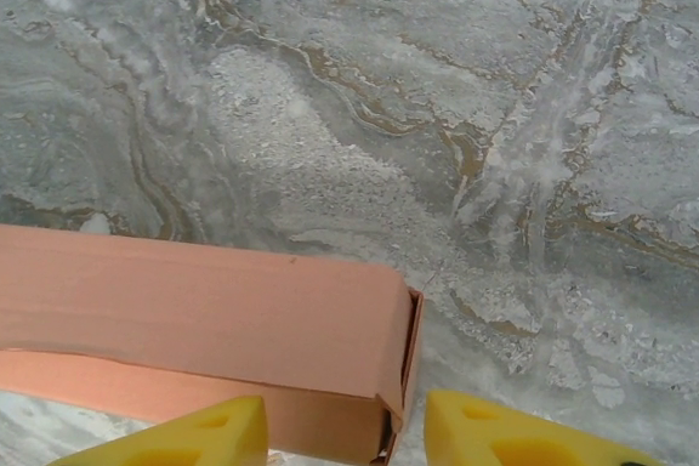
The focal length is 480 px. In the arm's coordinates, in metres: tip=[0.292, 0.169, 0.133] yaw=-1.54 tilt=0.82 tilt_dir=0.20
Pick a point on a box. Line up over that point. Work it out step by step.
Box: at (168, 297)
Going straight down, the gripper lands at: (351, 415)
Offset right in the image: about -0.046 m
Offset up in the image: about 0.027 m
Image right, in the arm's axes = (cos(yaw), sin(yaw)) = (cos(-1.54), sin(-1.54)) = (0.031, -1.000)
Image up, in the arm's axes = (-sin(yaw), cos(yaw)) = (1.000, 0.031)
Move = offset right * image right + offset up * image up = -0.046 * (0.031, -1.000) + 0.027 * (1.000, 0.031) = (0.026, 0.047) m
Target = tip + move = (0.292, 0.169) + (0.026, 0.047) = (0.318, 0.216) m
Length of the move = sqrt(0.026^2 + 0.047^2) = 0.054 m
Lined up to begin with (within 0.02 m)? 0.054 >= 0.02, so no
